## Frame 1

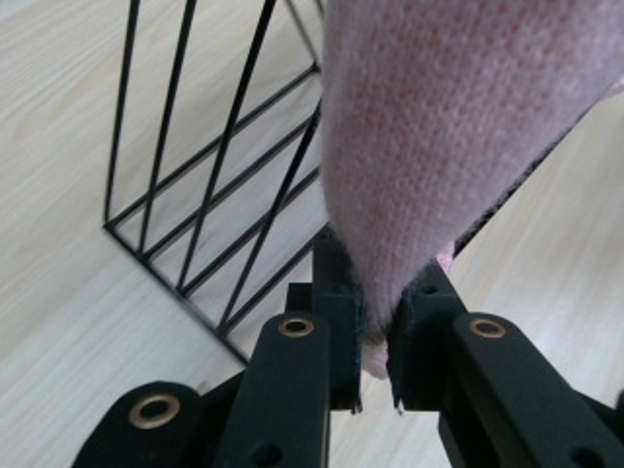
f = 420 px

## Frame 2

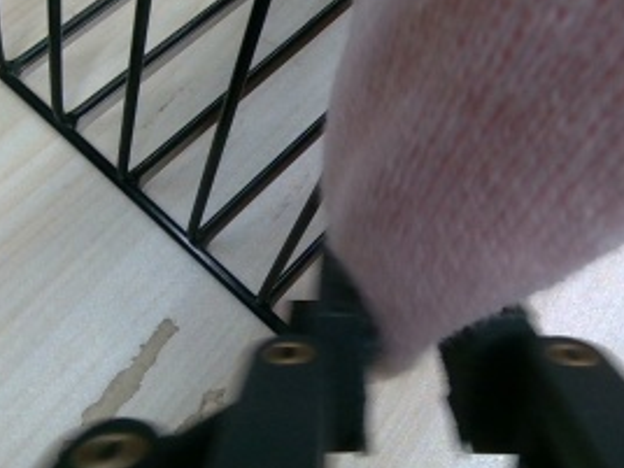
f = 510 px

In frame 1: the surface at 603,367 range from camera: 24.7 cm
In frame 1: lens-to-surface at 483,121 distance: 6.0 cm
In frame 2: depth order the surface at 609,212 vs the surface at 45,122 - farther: The surface at 45,122
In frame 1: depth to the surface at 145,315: 24.0 cm
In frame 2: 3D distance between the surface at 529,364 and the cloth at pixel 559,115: 3.6 cm
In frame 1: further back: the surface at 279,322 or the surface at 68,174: The surface at 68,174
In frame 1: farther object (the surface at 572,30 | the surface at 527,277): The surface at 527,277
